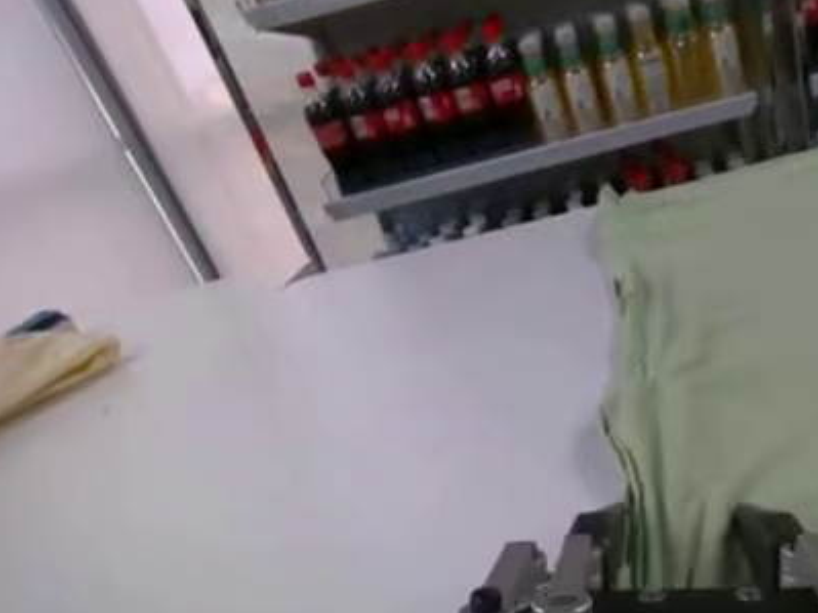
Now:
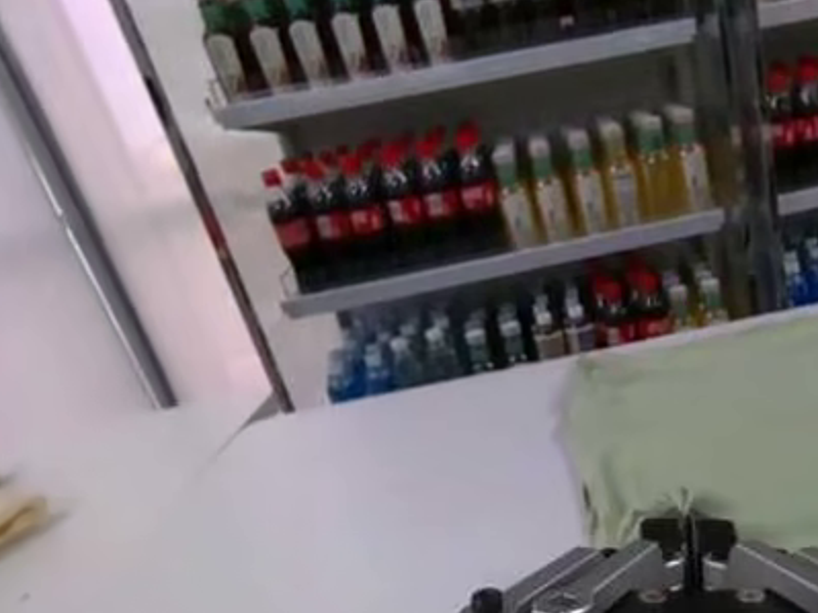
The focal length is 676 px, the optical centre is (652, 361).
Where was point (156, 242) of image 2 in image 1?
[207, 160]
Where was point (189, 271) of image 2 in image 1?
[240, 188]
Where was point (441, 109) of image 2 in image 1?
[467, 4]
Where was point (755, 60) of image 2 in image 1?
out of view
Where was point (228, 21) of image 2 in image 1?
out of view
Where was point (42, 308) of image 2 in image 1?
[111, 227]
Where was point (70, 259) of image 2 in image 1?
[131, 179]
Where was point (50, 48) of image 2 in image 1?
out of view
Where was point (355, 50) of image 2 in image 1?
out of view
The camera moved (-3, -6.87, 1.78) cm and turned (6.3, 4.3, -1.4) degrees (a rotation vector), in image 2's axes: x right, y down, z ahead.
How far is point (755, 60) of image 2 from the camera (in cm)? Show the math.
Match in image 1: out of view, so can't triangulate
Depth by eye ≈ 118.9 cm
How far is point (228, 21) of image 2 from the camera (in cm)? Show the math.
Match in image 1: out of view, so can't triangulate
Depth by eye ≈ 111.8 cm
